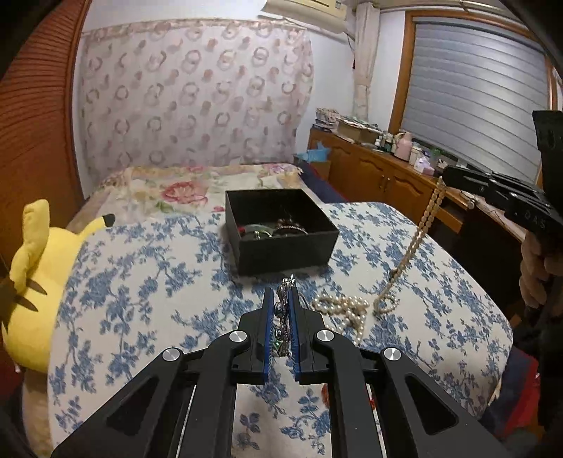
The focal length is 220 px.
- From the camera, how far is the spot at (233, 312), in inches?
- 8.6 in
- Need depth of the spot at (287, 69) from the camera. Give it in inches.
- 64.8 in
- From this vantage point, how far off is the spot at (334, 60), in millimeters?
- 1714 mm
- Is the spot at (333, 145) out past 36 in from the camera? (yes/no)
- yes
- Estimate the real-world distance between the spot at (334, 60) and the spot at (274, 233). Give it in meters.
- 2.471 m
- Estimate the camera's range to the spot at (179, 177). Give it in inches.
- 46.3 in
